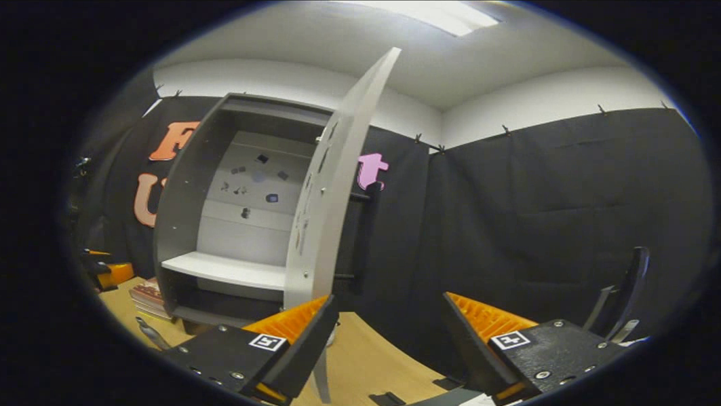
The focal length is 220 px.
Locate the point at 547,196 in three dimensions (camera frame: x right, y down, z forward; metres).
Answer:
(0.632, -0.036, 0.536)

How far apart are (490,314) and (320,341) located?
0.314 feet

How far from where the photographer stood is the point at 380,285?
969 millimetres

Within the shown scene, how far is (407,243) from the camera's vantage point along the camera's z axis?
103.3 centimetres

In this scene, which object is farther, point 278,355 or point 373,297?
point 373,297

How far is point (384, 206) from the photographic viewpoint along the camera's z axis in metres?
1.04

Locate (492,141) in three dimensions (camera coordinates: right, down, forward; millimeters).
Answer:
(605, -340, 845)

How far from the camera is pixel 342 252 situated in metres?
0.96

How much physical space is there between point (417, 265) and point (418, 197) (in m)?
0.39

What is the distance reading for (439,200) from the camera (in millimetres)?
1044

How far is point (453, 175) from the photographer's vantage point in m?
1.02

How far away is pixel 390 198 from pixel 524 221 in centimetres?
63.5

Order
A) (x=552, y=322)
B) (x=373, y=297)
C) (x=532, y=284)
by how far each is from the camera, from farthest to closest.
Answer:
(x=373, y=297)
(x=532, y=284)
(x=552, y=322)

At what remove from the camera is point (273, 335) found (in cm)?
8.2

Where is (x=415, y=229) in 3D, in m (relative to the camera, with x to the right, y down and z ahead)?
(0.275, 0.149, 1.056)

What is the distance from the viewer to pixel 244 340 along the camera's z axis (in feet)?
0.21

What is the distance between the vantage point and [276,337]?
2.80 inches

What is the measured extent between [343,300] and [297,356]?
961 mm

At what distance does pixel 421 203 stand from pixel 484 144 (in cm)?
47.6

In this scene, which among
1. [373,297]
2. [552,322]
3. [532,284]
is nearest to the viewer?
[552,322]

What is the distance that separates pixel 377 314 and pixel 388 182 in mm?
756
